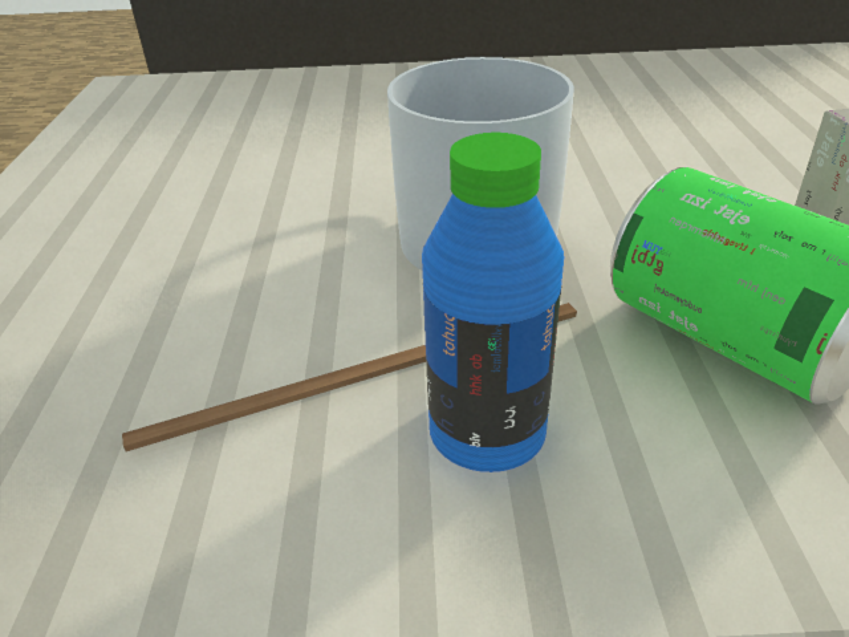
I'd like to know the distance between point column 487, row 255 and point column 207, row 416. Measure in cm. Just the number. 15.8
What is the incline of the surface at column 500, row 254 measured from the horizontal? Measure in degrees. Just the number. 64
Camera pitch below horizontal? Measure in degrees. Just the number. 38
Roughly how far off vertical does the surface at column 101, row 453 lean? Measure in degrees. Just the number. 90
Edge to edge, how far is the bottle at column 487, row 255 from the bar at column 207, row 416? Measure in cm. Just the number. 2.6
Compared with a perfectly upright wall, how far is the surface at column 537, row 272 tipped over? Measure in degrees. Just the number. 26
